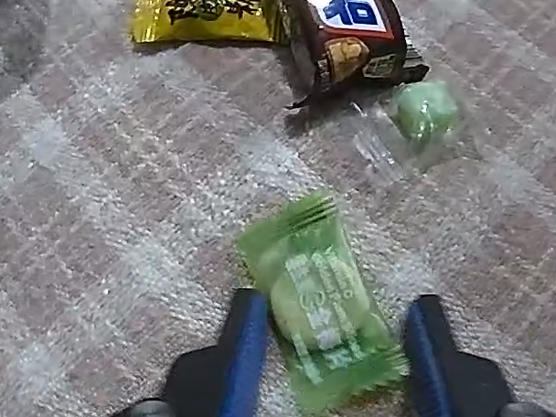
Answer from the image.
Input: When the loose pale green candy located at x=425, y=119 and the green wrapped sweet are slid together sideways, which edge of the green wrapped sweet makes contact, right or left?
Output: right
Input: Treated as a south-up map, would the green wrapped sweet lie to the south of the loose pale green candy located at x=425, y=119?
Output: no
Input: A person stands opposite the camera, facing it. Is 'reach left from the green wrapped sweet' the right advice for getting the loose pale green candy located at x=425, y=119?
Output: yes
